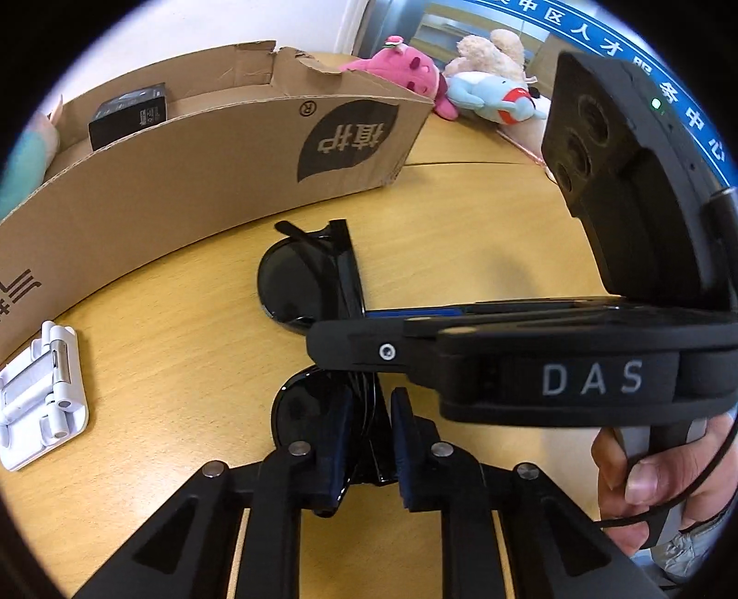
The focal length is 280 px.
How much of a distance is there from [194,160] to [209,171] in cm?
1.2

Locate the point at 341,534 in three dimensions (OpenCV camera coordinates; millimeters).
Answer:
(-13, 95, 97)

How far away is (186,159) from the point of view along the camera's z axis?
0.09 meters

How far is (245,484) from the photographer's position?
6.7 cm

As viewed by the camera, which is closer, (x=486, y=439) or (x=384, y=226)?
(x=486, y=439)

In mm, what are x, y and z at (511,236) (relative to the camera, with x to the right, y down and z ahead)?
(139, -81, 249)

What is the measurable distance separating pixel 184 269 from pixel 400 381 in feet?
0.45

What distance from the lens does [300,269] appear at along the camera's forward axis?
14.1 cm

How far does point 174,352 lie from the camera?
0.377 feet

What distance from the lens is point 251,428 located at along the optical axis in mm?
111

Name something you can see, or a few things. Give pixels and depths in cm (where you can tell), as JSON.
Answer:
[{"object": "black case", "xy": [129, 115]}, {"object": "cardboard box", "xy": [194, 161], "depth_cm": 9.9}, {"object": "white folding phone stand", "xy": [42, 392]}]

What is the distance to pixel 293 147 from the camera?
130mm

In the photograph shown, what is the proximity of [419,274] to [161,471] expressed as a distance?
0.19 metres

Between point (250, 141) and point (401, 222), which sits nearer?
point (250, 141)

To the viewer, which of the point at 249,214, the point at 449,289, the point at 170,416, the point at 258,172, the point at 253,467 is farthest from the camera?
the point at 449,289

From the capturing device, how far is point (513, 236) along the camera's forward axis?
251 millimetres

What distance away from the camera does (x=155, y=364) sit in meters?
0.11

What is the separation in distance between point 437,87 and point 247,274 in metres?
0.45
